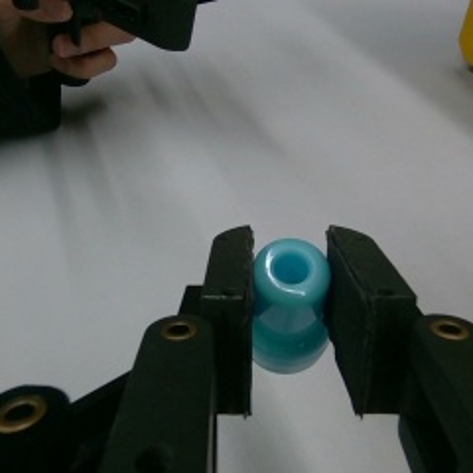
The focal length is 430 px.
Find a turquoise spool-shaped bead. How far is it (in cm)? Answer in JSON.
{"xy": [290, 296], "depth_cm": 9.2}
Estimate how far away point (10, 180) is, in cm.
26.4
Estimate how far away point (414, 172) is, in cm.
24.9
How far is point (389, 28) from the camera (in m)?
0.364
